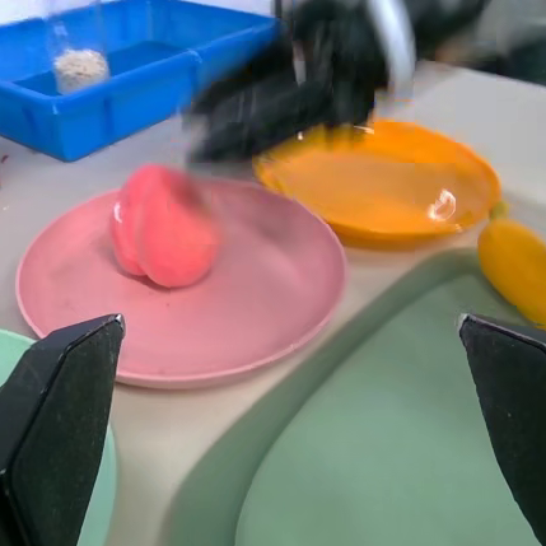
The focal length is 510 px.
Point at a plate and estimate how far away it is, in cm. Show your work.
Location: (205, 334)
Opposite edges: (19, 304), (344, 266)
Apparent size = √((344 - 19)² + (304 - 266)²) = 327 px
Real size ≈ 18.7 cm
Distance from the camera = focal length · real size / apparent size = 510 · 18.7 / 327 = 29.2 cm
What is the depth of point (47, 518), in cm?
6.6
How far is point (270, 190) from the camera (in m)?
0.365
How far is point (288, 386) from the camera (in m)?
0.254
